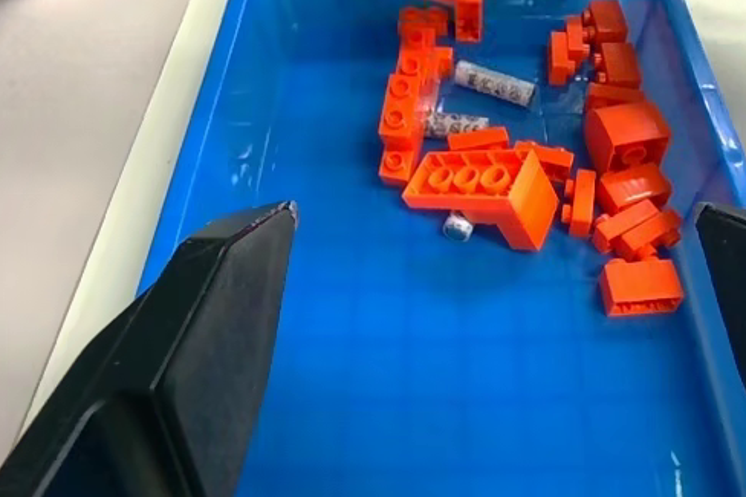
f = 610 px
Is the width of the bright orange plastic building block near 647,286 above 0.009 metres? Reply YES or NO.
YES

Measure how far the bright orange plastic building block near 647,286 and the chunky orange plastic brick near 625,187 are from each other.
0.046 metres

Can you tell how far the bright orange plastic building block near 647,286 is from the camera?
0.247 metres

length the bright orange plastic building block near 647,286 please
0.032 metres

